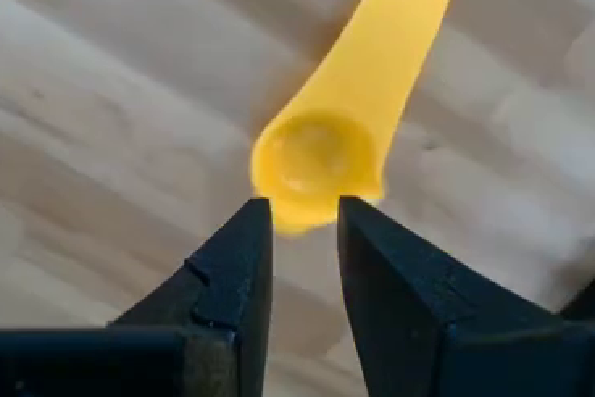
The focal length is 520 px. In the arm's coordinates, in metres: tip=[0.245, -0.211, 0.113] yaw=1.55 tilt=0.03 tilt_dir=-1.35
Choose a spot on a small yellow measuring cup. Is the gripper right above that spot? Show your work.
Small yellow measuring cup: pixel (326, 137)
Going straight down, the gripper lands at: (293, 70)
Gap right in the image ≈ 0.014 m
Gap up in the image ≈ -0.024 m
Image right, in the arm's axes = (cos(yaw), sin(yaw)) = (cos(1.55), sin(1.55)) = (0.021, 1.000)
Image up, in the arm's axes = (-sin(yaw), cos(yaw)) = (-1.000, 0.021)
Move = gap right · image right + gap up · image up = 0.014 · (0.021, 1.000) + (-0.024) · (-1.000, 0.021) = (0.024, 0.013) m
Goal = tip + move = (0.245, -0.211) + (0.024, 0.013) = (0.269, -0.198) m
Distance to move = √(0.024² + 0.013²) = 0.027 m
Lined up (within 0.02 m)? 0.027 ≥ 0.02, so no
